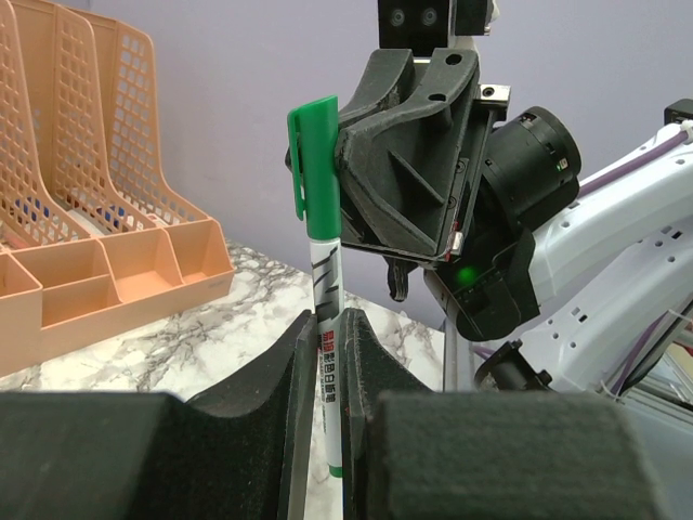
depth to the surface at 666,326: 26 inches.
the surface at 218,394 observed depth: 3 inches.
far object the surface at 74,504 vs the surface at 240,67: The surface at 240,67.
the surface at 367,20 or the surface at 365,243 in front: The surface at 365,243.
the surface at 661,176 distance from lens: 12 inches.
spatial distance the surface at 240,67 to the surface at 218,394: 27 inches.
